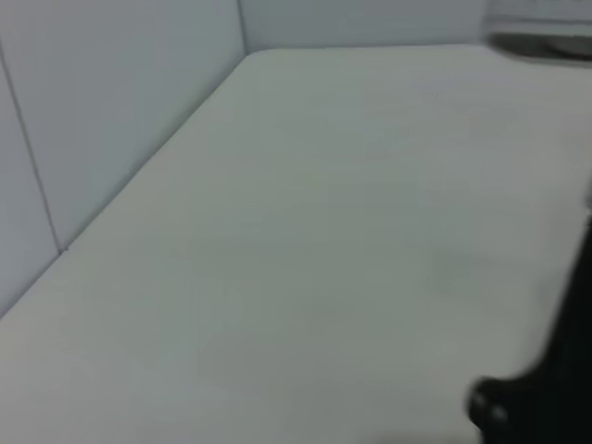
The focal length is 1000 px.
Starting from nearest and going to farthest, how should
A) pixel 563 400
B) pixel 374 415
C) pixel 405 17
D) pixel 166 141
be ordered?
pixel 563 400 < pixel 374 415 < pixel 166 141 < pixel 405 17

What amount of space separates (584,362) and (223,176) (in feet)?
1.504

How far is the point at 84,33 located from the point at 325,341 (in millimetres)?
292

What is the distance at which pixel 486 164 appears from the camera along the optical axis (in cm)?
73.7

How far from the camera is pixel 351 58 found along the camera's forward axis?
37.83 inches

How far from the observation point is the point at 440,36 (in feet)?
3.125

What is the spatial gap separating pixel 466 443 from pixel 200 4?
52.7 cm

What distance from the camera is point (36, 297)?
0.646 m

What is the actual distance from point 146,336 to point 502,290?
213mm

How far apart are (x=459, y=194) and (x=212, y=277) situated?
0.187 metres

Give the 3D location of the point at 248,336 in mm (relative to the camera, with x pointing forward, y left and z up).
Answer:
(582, 28, -67)

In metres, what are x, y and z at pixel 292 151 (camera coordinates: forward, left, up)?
(0.798, 0.003, 0.056)

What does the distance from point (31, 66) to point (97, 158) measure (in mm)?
108

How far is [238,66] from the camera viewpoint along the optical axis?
3.212 ft

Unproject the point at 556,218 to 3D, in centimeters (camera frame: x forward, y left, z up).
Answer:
(66.1, -16.9, 0.2)

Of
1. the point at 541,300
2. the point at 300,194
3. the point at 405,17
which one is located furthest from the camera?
the point at 405,17

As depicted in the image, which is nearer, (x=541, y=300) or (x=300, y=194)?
(x=541, y=300)

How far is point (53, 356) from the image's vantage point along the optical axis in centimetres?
58.7

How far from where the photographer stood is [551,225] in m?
0.654

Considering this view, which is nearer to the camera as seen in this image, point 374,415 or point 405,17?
point 374,415

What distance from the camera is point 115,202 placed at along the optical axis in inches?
29.71

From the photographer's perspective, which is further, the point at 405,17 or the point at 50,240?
the point at 405,17

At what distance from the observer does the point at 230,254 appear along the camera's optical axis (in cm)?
66.7
